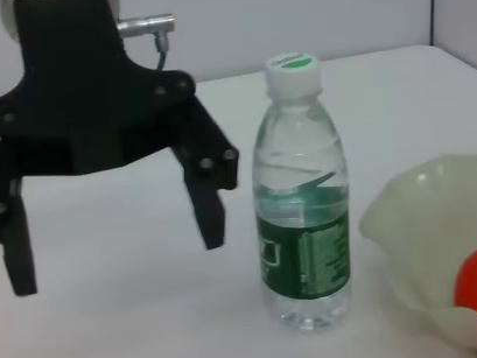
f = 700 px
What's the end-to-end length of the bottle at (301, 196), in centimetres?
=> I'd guess 18 cm.
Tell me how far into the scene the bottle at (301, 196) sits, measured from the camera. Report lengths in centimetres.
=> 42 cm, roughly.
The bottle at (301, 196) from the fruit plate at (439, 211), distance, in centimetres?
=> I get 16 cm.
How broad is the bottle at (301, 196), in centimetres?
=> I'd say 6 cm.
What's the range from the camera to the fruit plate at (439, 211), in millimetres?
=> Somewhere near 525 mm.
